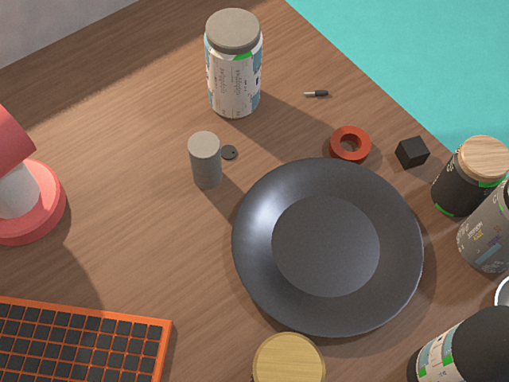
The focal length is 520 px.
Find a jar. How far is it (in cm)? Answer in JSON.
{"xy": [233, 61], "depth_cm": 67.5}
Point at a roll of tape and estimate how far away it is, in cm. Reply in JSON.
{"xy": [353, 137], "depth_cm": 76.9}
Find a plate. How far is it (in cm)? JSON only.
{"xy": [327, 247], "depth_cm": 69.5}
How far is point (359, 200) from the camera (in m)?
0.725
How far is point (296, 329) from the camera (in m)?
0.629
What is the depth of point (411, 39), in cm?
182.8
